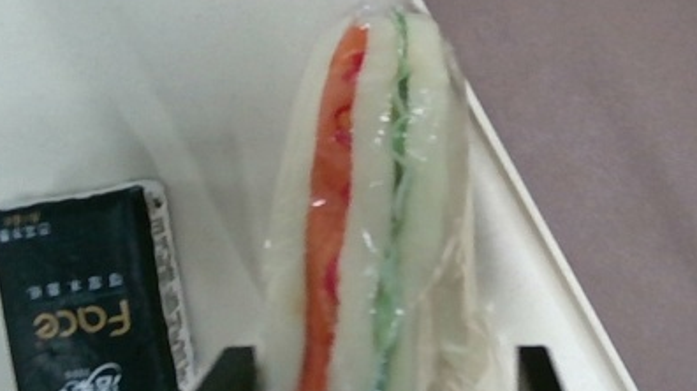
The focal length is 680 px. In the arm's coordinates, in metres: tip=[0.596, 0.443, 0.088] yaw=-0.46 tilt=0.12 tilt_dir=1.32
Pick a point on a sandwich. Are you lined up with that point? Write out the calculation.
Sandwich: at (375, 261)
Spot straight below the gripper: (393, 360)
Gap right in the image: about -0.005 m
Gap up in the image: about 0.022 m
Image right, in the arm's axes = (cos(yaw), sin(yaw)) = (cos(-0.46), sin(-0.46)) = (0.896, -0.444)
Image up, in the arm's axes = (-sin(yaw), cos(yaw)) = (0.444, 0.896)
Move = gap right * image right + gap up * image up = -0.005 * (0.896, -0.444) + 0.022 * (0.444, 0.896) = (0.005, 0.022) m
New position = tip + move = (0.596, 0.443) + (0.005, 0.022) = (0.601, 0.465) m
Length of the move = sqrt(0.005^2 + 0.022^2) = 0.023 m
Lined up (within 0.02 m)? 0.023 >= 0.02, so no
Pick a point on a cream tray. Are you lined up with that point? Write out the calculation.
Cream tray: at (94, 13)
Spot straight below the gripper: (393, 360)
Gap right in the image: about -0.115 m
Gap up in the image: about 0.100 m
Image right, in the arm's axes = (cos(yaw), sin(yaw)) = (cos(-0.46), sin(-0.46)) = (0.896, -0.444)
Image up, in the arm's axes = (-sin(yaw), cos(yaw)) = (0.444, 0.896)
Move = gap right * image right + gap up * image up = -0.115 * (0.896, -0.444) + 0.100 * (0.444, 0.896) = (-0.059, 0.141) m
New position = tip + move = (0.596, 0.443) + (-0.059, 0.141) = (0.537, 0.584) m
Length of the move = sqrt((-0.059)^2 + 0.141^2) = 0.153 m
Lined up (within 0.02 m)? 0.153 >= 0.02, so no
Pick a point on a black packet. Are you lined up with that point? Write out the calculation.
Black packet: at (83, 303)
Spot straight below the gripper: (393, 360)
Gap right in the image: about -0.107 m
Gap up in the image: about 0.000 m
Image right, in the arm's axes = (cos(yaw), sin(yaw)) = (cos(-0.46), sin(-0.46)) = (0.896, -0.444)
Image up, in the arm's axes = (-sin(yaw), cos(yaw)) = (0.444, 0.896)
Move = gap right * image right + gap up * image up = -0.107 * (0.896, -0.444) + 0.000 * (0.444, 0.896) = (-0.096, 0.048) m
New position = tip + move = (0.596, 0.443) + (-0.096, 0.048) = (0.500, 0.491) m
Length of the move = sqrt((-0.096)^2 + 0.048^2) = 0.107 m
Lined up (within 0.02 m)? 0.107 >= 0.02, so no
